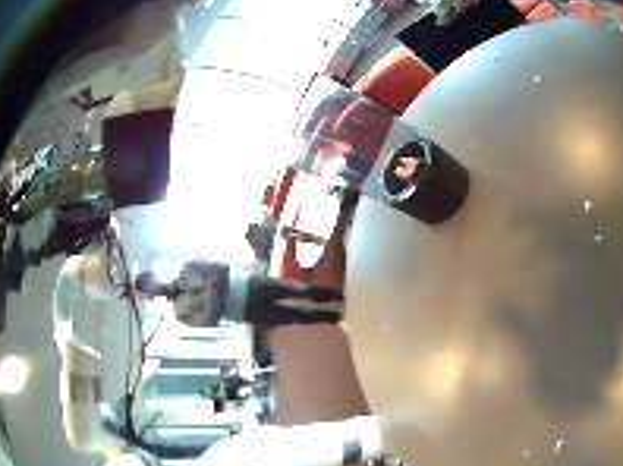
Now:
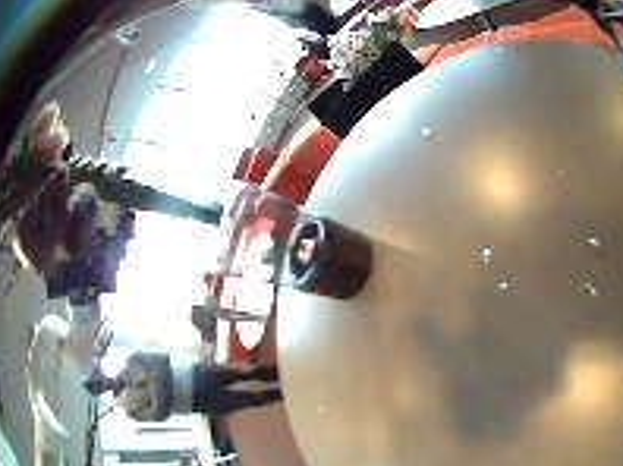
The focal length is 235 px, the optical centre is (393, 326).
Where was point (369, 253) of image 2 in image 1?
[466, 184]
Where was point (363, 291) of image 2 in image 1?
[452, 220]
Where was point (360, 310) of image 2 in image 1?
[444, 238]
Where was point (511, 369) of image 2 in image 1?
[587, 320]
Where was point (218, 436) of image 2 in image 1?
[259, 349]
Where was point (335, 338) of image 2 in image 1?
[413, 261]
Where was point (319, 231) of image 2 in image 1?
[424, 150]
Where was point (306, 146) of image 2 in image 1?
[389, 75]
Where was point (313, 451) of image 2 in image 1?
[366, 367]
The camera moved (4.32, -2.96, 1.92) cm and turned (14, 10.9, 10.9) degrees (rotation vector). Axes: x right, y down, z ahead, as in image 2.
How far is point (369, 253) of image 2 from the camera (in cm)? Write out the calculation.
Match in image 1: (466, 184)
Lens distortion: too large to triangulate
Estimated depth: about 35.3 cm
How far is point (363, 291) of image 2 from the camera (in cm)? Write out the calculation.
Match in image 1: (452, 220)
Lens distortion: too large to triangulate
Estimated depth: about 36.1 cm
